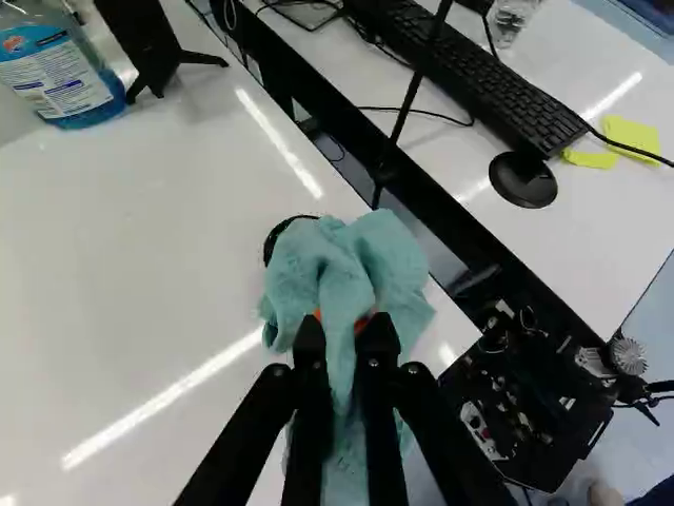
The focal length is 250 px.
**Question:** Which one is closer up, point (314,368) or point (570,491)?
**Answer:** point (314,368)

**Question:** If I'm looking through this camera, how far away is point (362,26) in centimeters? Digits only.
**Answer:** 41.7

**Question:** What's nearer the camera in this picture, point (532,482) or point (132,426)?
**Answer:** point (132,426)

